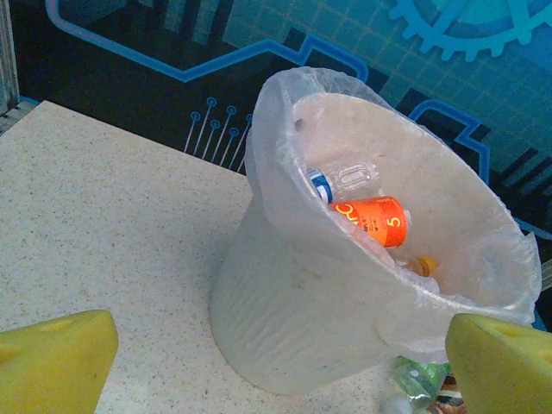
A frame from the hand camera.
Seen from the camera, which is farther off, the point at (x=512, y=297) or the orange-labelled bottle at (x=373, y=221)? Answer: The orange-labelled bottle at (x=373, y=221) is the farther one.
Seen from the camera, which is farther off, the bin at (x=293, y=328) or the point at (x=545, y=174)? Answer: The point at (x=545, y=174) is the farther one.
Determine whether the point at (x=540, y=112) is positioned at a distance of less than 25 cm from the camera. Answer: no
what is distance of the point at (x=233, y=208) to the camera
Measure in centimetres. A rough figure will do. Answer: 61 cm.
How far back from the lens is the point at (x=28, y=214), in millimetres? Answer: 447 mm from the camera.
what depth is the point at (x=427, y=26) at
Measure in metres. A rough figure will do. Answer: 0.48 m, roughly.
